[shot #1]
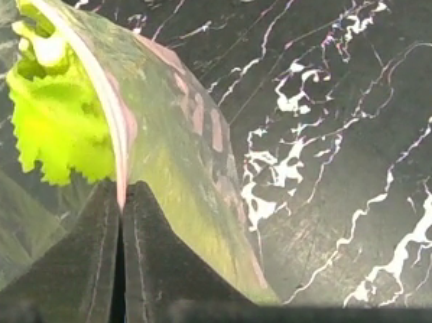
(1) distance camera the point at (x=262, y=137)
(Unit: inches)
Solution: roughly 19.0 inches
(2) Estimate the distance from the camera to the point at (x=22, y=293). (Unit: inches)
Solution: roughly 3.2 inches
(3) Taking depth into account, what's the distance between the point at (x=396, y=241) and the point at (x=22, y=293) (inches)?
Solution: roughly 16.2 inches
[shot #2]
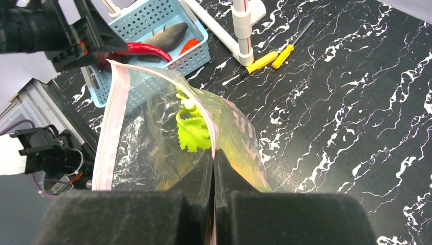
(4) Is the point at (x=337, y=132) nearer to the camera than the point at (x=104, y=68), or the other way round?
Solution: the point at (x=337, y=132)
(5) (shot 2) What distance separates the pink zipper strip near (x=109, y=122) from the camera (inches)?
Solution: roughly 7.4 inches
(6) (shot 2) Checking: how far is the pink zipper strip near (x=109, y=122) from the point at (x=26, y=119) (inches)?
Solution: roughly 24.9 inches
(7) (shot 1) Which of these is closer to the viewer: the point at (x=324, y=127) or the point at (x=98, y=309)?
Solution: the point at (x=98, y=309)
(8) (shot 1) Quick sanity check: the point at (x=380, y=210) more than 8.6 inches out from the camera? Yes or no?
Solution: yes
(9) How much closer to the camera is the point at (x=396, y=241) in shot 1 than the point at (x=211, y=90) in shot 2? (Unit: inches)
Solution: 2.8 inches
